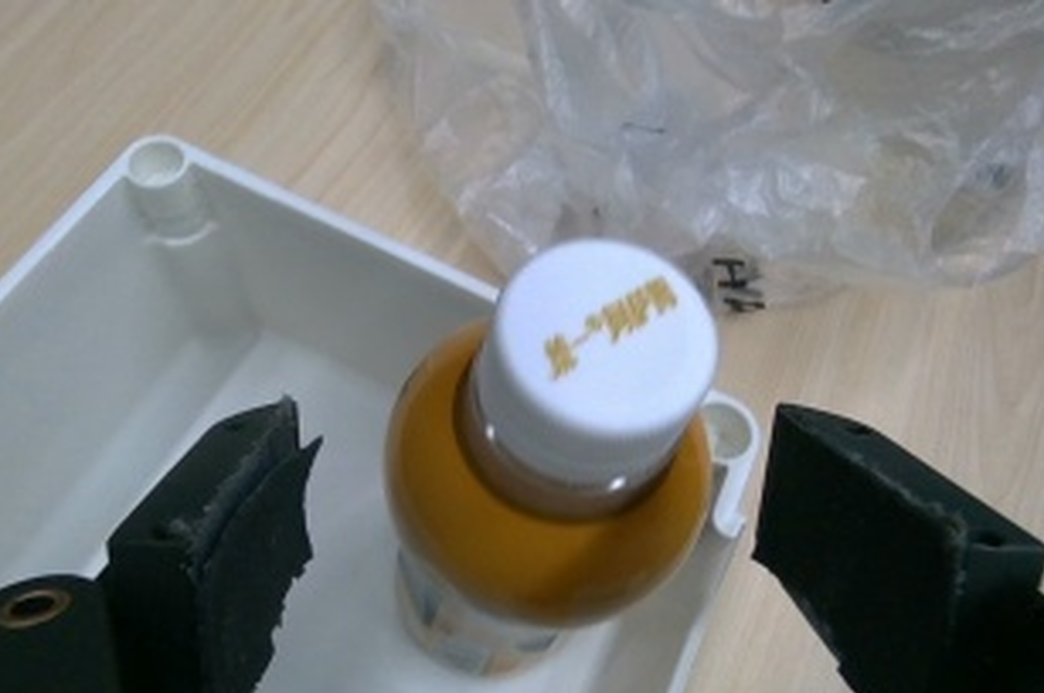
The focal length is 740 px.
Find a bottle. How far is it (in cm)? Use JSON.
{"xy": [545, 450], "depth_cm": 9.7}
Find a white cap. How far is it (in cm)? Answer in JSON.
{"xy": [603, 348], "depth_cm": 9.4}
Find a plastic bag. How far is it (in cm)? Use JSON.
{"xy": [821, 144], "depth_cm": 22.8}
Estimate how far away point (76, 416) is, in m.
0.232
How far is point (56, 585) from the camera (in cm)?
6.8
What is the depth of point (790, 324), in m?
0.297
